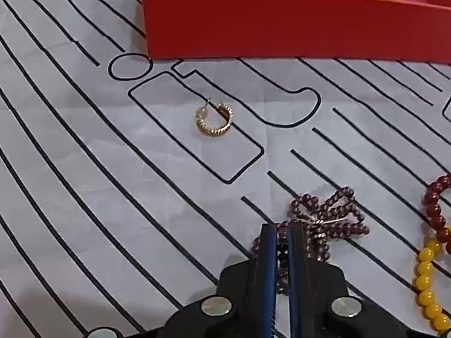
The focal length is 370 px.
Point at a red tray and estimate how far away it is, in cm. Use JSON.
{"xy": [198, 13], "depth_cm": 18.0}
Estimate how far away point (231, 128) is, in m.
0.187
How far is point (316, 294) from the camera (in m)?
0.087
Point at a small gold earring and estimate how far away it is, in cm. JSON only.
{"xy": [222, 108], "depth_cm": 19.0}
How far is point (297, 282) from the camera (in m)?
0.093
